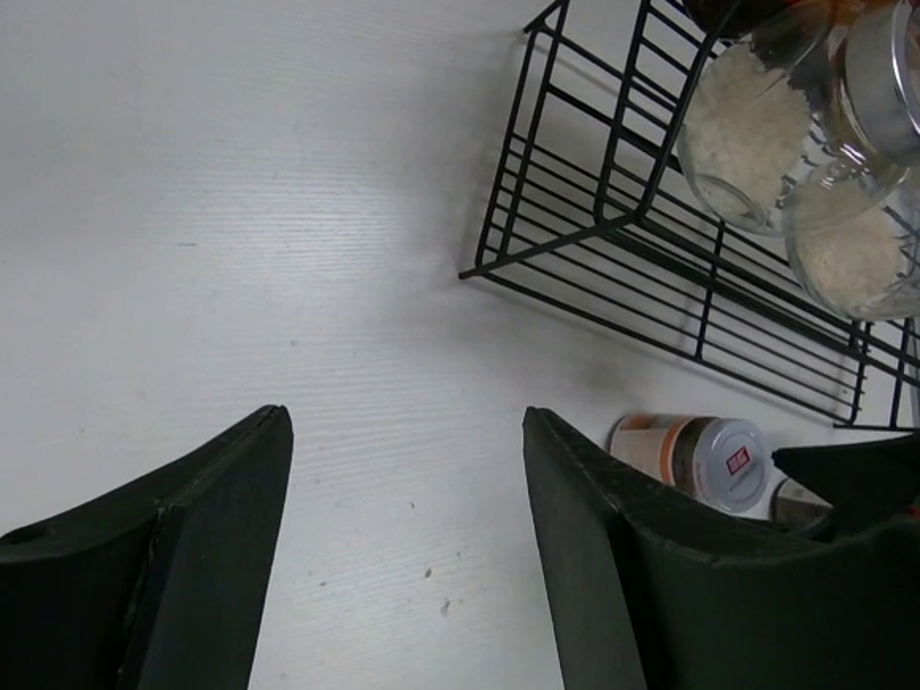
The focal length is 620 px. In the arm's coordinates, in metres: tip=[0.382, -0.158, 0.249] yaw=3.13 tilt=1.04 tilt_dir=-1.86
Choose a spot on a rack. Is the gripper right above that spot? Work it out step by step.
Rack: at (597, 232)
Spot straight below the gripper: (252, 411)
Gap right in the image ≈ 0.140 m
Gap up in the image ≈ 0.087 m
Image right, in the arm's axes = (cos(yaw), sin(yaw)) = (cos(3.13), sin(3.13)) = (-1.000, 0.012)
Image up, in the arm's axes = (-sin(yaw), cos(yaw)) = (-0.012, -1.000)
Move = gap right × image right + gap up × image up = 0.140 × (-1.000, 0.012) + 0.087 × (-0.012, -1.000) = (-0.141, -0.085) m
New position = tip + move = (0.382, -0.158) + (-0.141, -0.085) = (0.241, -0.243) m
Distance to move = √((-0.141)² + (-0.085)²) = 0.165 m
Lined up (within 0.02 m)? 0.165 ≥ 0.02, so no
